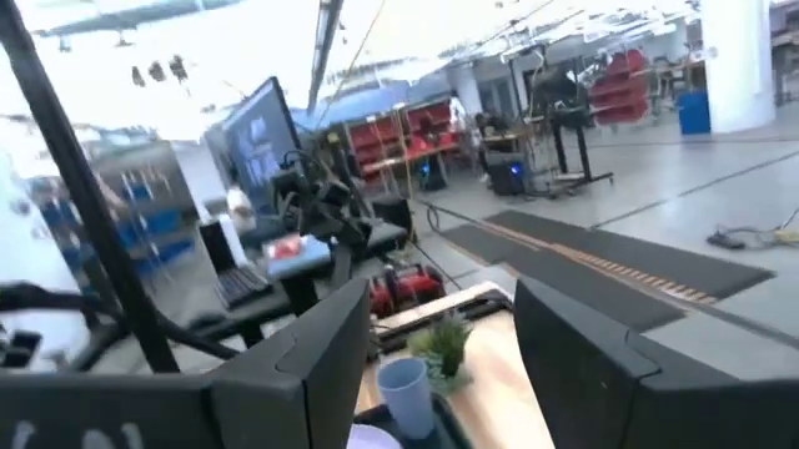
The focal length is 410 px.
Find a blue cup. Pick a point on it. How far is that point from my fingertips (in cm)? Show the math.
Where the fingertips would meet: at (441, 293), depth ≈ 10.9 cm
Blue cup: at (412, 415), depth ≈ 62.3 cm
Ahead = object depth - fingertip depth = 62.3 - 10.9 = 51.4 cm
Right of the fingertips ≈ 0.6 cm
Down from the fingertips ≈ 27.7 cm
Distance = sqrt(ahead^2 + right^2 + down^2) = sqrt(51.4^2 + 0.6^2 + 27.7^2) = 58.4 cm
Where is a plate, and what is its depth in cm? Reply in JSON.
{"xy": [362, 432], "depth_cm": 67.6}
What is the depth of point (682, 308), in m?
2.15
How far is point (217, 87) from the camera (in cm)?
399.3
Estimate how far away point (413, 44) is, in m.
4.71
